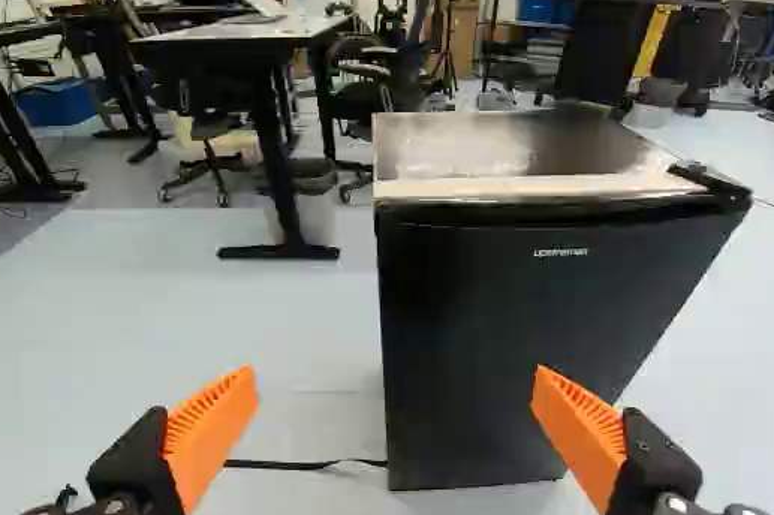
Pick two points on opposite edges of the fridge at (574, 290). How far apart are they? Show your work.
Actual size ≈ 45.4 cm
Endpoints: (379, 301), (696, 284)
Size in pixels = sqrt((696 - 379)^2 + (301 - 284)^2) = 317 px
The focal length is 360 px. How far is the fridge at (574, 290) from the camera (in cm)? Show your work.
Distance = focal length * actual size / size in pixels = 360 * 45.4 / 317 = 51.6 cm
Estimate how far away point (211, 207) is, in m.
2.062
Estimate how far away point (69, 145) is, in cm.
296.1
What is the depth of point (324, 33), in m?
1.100
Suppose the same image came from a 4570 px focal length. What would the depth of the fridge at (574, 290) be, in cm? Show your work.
Distance = focal length * actual size / size in pixels = 4570 * 45.4 / 317 = 654.5 cm
